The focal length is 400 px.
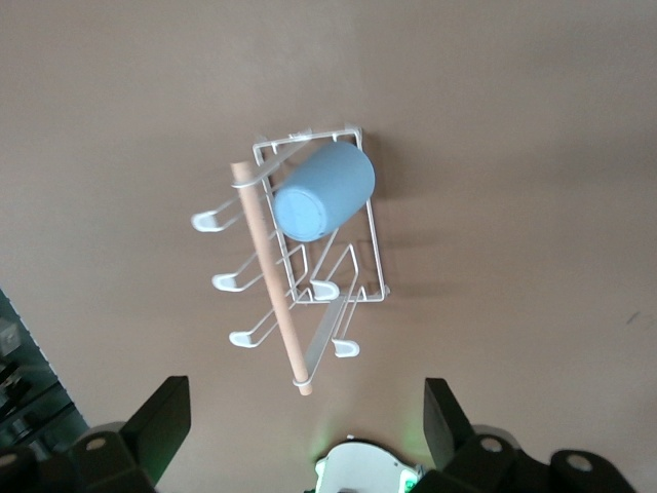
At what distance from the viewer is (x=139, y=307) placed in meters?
0.679

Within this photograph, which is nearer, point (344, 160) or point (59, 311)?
point (344, 160)

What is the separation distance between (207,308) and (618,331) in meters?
0.575

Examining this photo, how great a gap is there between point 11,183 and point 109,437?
2.276ft

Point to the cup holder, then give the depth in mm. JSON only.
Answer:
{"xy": [375, 271], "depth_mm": 533}

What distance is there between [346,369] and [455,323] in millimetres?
192

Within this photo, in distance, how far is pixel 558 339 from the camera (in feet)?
1.676

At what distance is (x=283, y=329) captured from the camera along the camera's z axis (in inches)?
15.11

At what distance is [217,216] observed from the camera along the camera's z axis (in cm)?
55.4

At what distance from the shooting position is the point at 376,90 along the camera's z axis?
428 mm

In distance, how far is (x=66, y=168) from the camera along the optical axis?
1.905 feet

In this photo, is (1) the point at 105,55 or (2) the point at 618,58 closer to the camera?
(2) the point at 618,58

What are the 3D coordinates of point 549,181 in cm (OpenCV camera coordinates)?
(23.6, -7.5, 42.7)

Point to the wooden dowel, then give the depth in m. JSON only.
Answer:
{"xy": [271, 277], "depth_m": 0.359}

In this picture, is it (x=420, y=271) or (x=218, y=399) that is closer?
(x=420, y=271)

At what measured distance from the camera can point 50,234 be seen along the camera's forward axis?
65.1cm

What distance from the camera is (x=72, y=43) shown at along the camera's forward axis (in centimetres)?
48.8

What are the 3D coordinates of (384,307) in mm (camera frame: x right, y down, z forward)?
(74, 79, 556)

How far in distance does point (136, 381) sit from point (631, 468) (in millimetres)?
852
